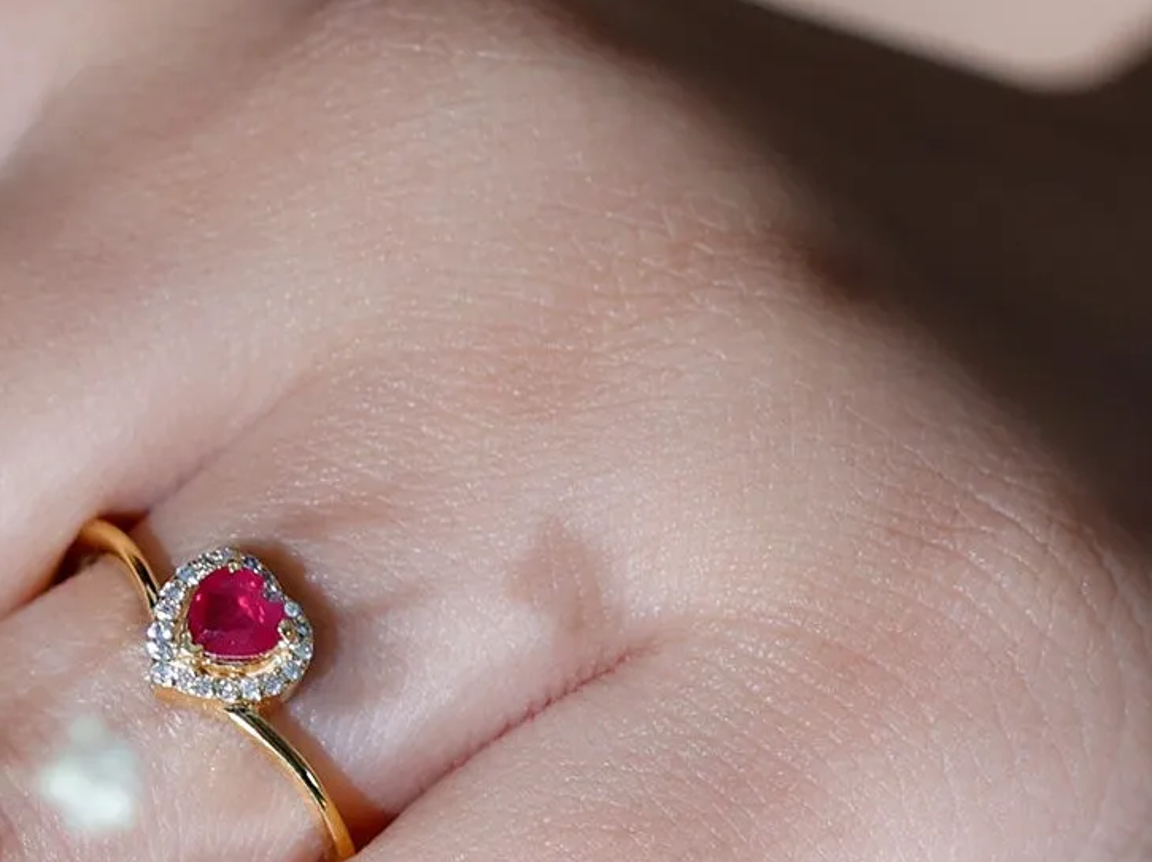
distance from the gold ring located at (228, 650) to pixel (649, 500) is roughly 2.1 cm
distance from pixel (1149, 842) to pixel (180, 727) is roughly 4.6 cm
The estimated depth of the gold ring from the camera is 20.9 cm.
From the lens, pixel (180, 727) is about 21.1 cm away.
